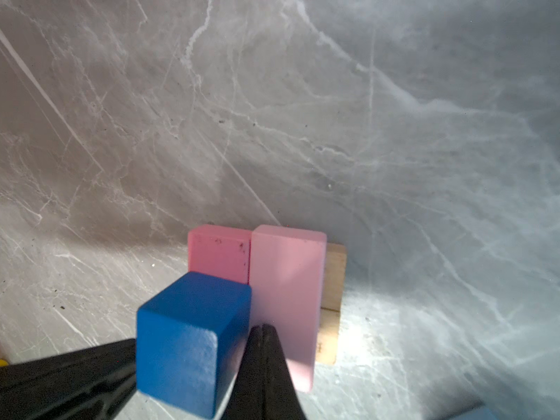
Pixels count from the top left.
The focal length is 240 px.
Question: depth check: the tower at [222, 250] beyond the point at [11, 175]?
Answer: no

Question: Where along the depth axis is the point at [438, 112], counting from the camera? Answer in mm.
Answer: About 102 mm from the camera.

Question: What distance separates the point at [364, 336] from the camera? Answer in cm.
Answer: It's about 12.2 cm away.

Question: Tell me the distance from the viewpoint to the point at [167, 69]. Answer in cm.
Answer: 12.3 cm.

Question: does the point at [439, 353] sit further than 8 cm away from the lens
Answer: yes

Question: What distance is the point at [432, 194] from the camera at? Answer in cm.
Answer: Its depth is about 10.6 cm.

